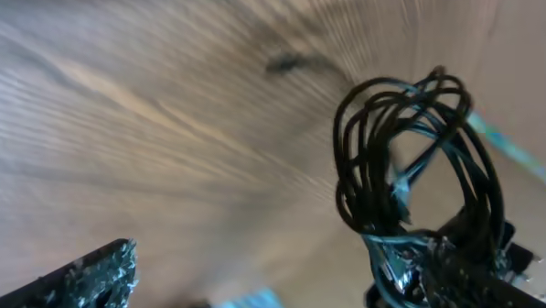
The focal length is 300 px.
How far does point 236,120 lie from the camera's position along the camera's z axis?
0.261 meters

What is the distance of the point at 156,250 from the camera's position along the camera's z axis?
34.2 cm

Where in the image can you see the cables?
(365, 184)

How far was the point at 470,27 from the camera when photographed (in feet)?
1.380

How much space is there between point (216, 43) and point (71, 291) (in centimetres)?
16.2

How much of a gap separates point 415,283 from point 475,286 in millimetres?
148

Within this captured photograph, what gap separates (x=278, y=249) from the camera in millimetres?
663

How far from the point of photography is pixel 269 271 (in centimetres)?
77.1

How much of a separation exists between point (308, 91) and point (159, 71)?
0.153m

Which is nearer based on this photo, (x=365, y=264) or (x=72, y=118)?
(x=72, y=118)

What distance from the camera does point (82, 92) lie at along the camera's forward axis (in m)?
0.165

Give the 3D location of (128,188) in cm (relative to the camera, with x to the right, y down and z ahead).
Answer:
(-11.6, 2.7, 24.1)

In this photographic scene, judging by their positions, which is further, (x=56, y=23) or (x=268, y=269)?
(x=268, y=269)

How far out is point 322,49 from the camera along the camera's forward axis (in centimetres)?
26.1

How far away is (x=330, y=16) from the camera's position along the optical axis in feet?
0.775

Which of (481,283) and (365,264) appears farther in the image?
(365,264)

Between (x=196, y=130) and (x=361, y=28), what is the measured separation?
177mm

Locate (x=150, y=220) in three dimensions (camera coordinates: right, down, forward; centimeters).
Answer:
(-11.9, 6.4, 29.1)
